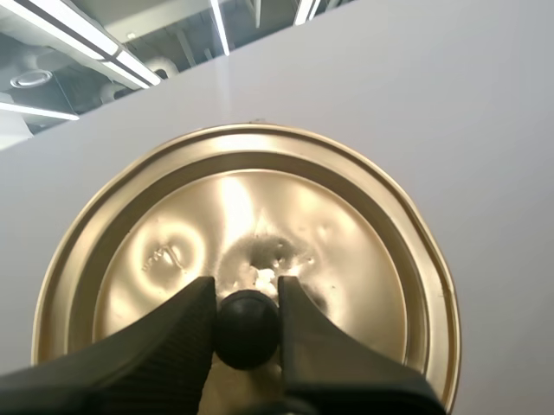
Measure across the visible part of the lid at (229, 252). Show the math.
Actual size ~ 15.6 cm
Endpoints: (66, 234), (450, 277)
Size in pixels = sqrt((450 - 66)**2 + (277 - 234)**2) = 386 px
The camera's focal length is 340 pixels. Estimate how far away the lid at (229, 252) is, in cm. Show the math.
Depth = focal length * actual size / size in pixels = 340 * 15.6 / 386 = 13.7 cm
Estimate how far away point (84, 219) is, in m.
0.138
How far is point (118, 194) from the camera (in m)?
0.142
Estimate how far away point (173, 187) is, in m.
0.148
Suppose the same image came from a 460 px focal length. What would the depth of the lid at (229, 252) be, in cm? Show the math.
Depth = focal length * actual size / size in pixels = 460 * 15.6 / 386 = 18.6 cm
